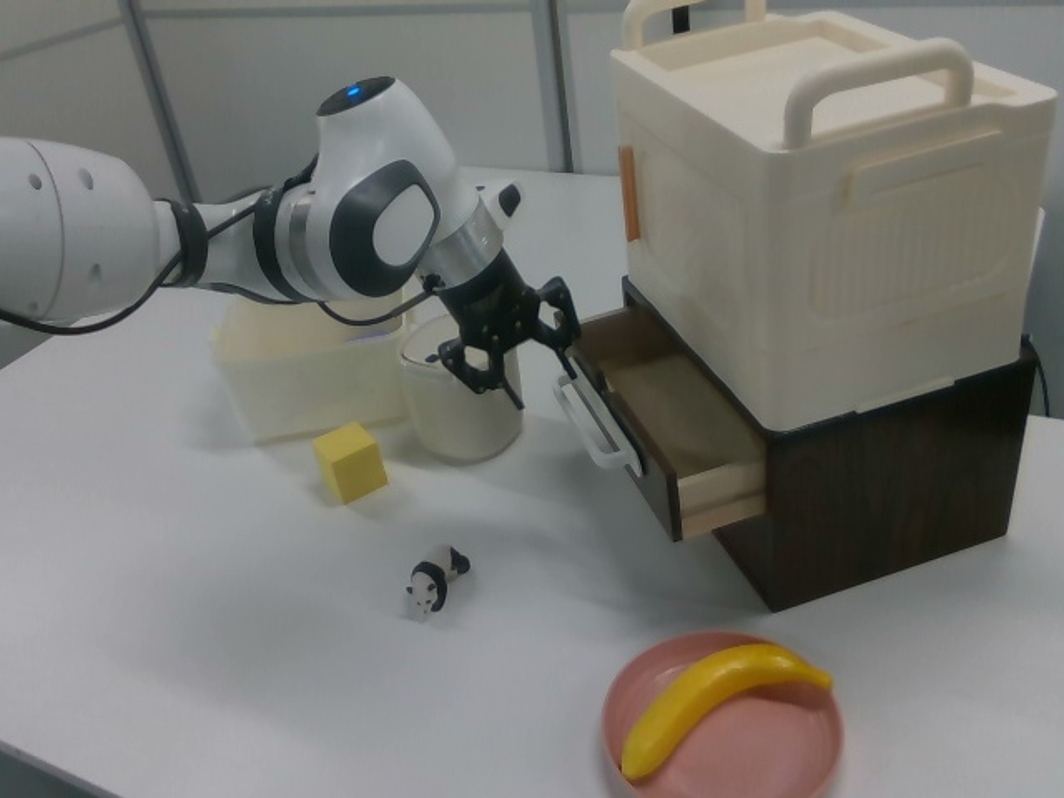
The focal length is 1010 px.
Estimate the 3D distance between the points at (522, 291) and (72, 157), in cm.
43.0
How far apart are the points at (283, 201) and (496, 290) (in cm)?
20.3
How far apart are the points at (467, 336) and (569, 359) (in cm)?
11.2
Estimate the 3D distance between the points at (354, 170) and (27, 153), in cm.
25.0
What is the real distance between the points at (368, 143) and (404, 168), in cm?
3.3
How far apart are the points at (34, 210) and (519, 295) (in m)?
0.450
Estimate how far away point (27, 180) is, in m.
0.556
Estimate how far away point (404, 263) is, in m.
0.779
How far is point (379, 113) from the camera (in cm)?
77.5
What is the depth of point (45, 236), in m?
0.559
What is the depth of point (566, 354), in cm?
99.4
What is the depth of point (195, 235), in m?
0.770
